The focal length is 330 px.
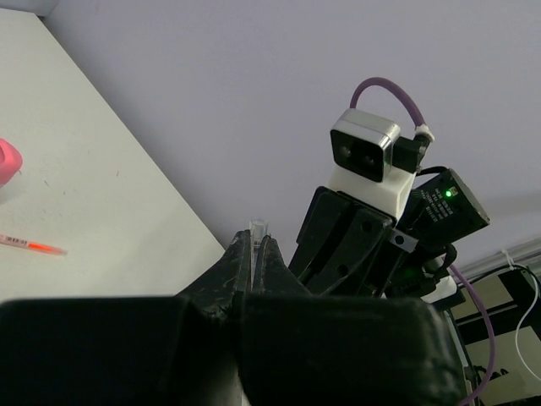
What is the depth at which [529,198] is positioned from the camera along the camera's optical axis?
2.216 feet

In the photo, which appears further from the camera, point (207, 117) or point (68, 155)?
point (207, 117)

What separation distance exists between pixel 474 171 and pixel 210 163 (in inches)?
22.62

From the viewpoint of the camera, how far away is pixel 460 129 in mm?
653

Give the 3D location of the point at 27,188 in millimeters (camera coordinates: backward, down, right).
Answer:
(-485, -26, -359)

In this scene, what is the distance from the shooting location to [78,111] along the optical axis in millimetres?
643

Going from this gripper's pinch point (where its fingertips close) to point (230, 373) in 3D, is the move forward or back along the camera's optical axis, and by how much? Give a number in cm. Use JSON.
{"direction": "back", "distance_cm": 8.3}

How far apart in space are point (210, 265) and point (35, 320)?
2.426ft

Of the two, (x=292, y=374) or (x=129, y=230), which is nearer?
(x=292, y=374)

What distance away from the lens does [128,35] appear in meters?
0.70

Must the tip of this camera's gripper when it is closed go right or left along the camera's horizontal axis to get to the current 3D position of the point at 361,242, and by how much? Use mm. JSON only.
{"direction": "right", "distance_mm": 66}

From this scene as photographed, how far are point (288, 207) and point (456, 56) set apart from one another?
1.492ft

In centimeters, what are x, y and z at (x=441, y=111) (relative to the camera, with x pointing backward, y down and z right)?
(-64.9, -18.7, 33.7)

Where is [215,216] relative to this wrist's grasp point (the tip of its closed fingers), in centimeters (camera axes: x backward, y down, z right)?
(-70.0, 1.1, -13.3)

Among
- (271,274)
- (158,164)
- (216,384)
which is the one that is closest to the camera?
(216,384)

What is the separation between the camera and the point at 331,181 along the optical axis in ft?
0.84

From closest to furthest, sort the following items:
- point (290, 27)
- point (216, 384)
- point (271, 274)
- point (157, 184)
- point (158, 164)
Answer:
point (216, 384) < point (271, 274) < point (290, 27) < point (157, 184) < point (158, 164)

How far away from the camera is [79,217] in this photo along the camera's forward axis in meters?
0.53

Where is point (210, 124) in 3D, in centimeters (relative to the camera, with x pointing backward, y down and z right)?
(-75.3, -18.4, -13.7)

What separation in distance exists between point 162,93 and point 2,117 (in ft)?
1.03

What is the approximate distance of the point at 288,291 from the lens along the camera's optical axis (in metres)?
0.08

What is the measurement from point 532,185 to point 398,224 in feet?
1.87

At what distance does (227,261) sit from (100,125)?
687 millimetres

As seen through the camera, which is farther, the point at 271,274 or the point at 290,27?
the point at 290,27

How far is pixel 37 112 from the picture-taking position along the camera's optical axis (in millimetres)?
565

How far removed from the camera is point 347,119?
22.4 centimetres

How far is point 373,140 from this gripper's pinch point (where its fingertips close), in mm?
109
